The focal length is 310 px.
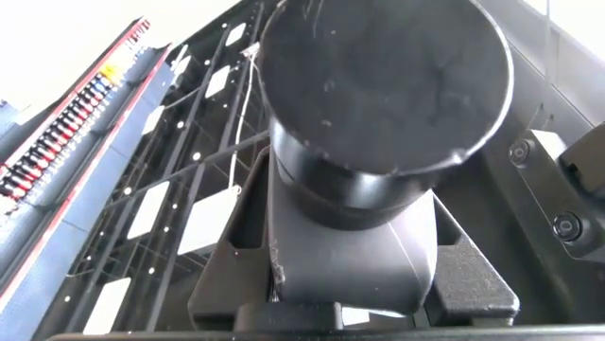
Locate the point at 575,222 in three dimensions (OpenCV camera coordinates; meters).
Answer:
(0.184, 0.036, 0.203)

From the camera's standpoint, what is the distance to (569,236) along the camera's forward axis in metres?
0.21

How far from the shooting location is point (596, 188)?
20.2cm

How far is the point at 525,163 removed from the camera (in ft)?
0.81

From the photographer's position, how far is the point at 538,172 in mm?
234

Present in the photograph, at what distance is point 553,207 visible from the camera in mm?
220

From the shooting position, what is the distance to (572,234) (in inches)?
7.96

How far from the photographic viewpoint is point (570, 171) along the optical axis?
21.8 cm

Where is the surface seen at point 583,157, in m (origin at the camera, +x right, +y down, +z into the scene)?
(0.198, -0.007, 0.211)

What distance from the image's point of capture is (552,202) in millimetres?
221

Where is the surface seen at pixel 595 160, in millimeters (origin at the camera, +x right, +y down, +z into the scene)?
(200, -5, 205)

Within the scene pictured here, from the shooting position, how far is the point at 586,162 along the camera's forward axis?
0.21 m
